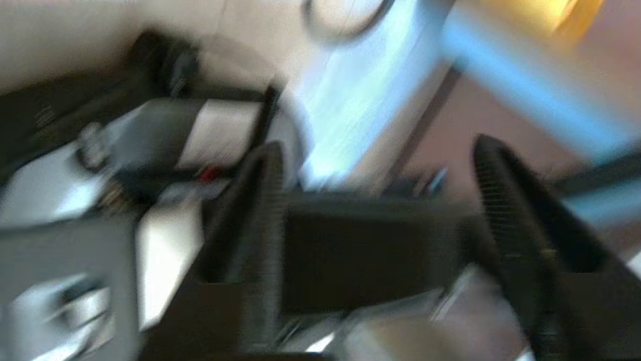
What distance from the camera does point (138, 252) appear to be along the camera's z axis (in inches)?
15.08

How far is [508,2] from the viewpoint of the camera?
3.016 ft

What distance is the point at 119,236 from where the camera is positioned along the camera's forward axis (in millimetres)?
379

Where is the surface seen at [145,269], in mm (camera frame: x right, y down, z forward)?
(-157, 80, 387)

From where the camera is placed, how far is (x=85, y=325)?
37.7 centimetres

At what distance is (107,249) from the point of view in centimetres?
37.7

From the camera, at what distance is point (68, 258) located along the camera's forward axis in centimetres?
37.0

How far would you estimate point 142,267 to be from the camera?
38.6cm

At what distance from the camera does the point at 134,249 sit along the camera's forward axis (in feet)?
1.253

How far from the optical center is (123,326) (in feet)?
1.254
